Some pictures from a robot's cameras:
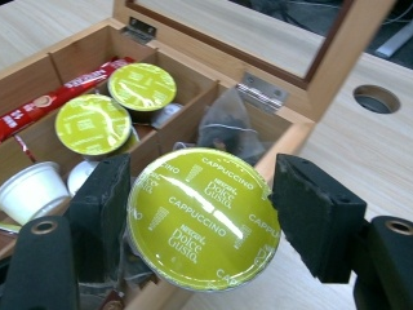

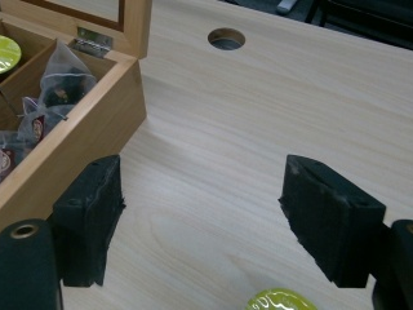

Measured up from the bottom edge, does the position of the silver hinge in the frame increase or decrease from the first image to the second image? increase
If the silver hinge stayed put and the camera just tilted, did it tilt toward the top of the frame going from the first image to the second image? no
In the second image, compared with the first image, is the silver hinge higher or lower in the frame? higher
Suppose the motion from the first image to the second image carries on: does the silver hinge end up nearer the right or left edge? left
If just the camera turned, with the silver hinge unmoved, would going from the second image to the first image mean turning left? yes
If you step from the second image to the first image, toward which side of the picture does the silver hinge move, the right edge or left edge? right edge
